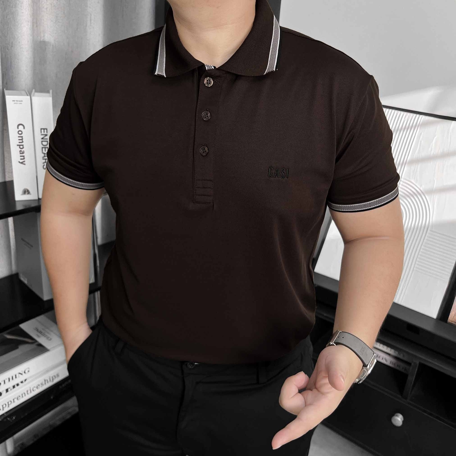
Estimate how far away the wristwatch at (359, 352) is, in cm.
63.0
